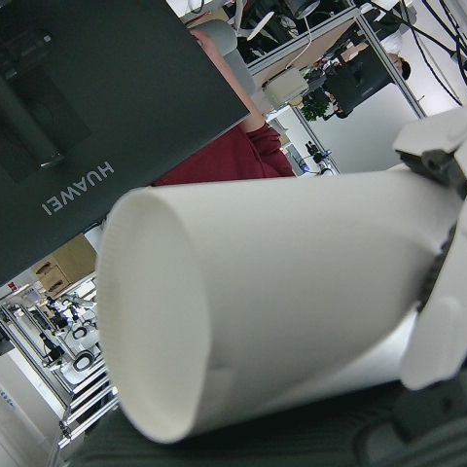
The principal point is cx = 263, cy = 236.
Please state where the white cup is relative to the camera as three numbers (x, y, z) in centimeters, using axes x right, y down, z forward.
(-0.2, 1.2, 8.9)
Identify the dark monitor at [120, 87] and give its position relative to the camera as x, y, z in centimeters, using the axes x right, y down, z forward.
(-20.3, -21.1, 63.8)
